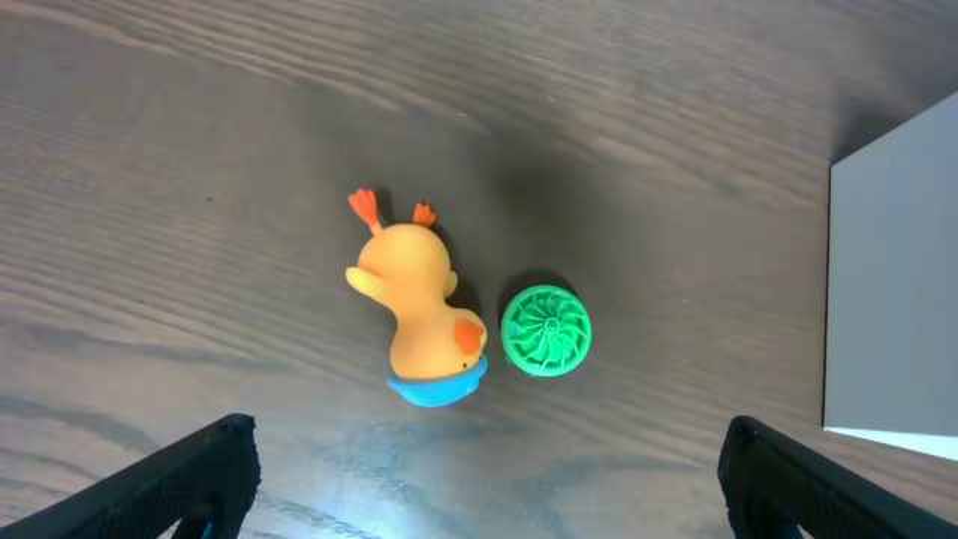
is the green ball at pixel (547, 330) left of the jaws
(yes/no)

No.

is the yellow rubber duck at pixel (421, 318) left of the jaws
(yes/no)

Yes.

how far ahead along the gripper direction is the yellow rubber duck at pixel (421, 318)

5.7 inches.

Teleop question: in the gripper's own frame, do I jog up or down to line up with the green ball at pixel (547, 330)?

Down.

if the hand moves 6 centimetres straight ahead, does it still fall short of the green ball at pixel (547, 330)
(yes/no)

Yes.

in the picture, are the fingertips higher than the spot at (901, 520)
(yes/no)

Yes.

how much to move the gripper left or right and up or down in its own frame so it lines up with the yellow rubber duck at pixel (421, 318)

Left 1.2 inches, down 2.4 inches.

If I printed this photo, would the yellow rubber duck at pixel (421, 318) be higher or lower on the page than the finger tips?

Higher.

